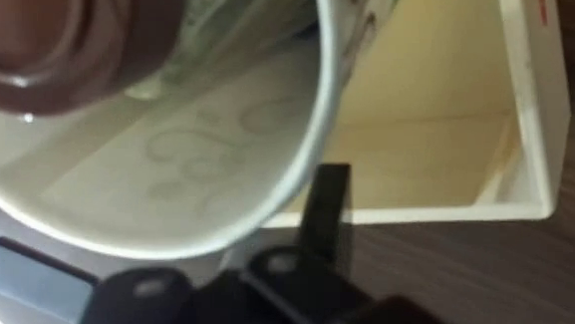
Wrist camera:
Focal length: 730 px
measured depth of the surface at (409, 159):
20.5 cm
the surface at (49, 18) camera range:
11.4 cm
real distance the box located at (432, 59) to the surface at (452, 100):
1.4 cm
